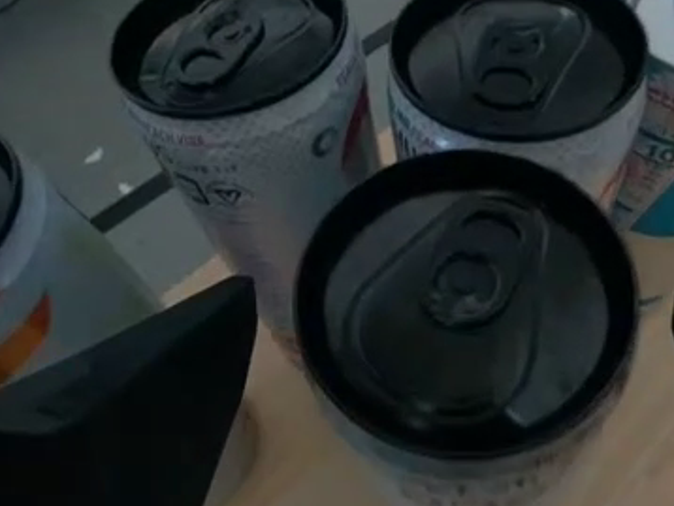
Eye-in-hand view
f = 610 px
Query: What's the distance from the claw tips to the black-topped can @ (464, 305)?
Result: 1.5 cm.
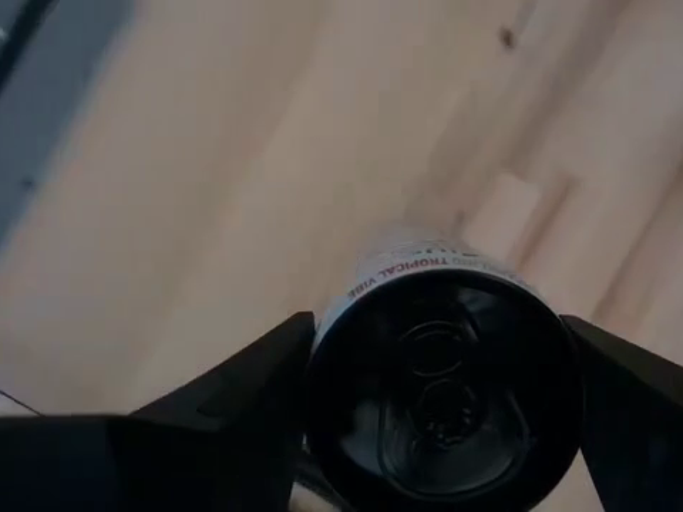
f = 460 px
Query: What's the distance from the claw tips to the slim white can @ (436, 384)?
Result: 1.6 cm.
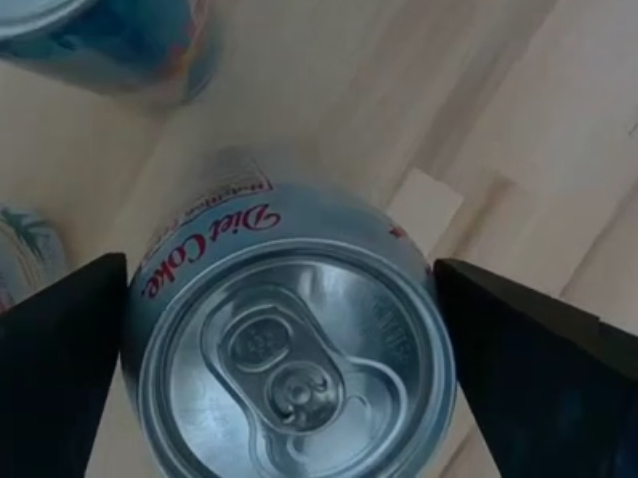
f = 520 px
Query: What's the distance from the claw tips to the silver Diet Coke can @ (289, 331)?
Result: 2.0 cm.
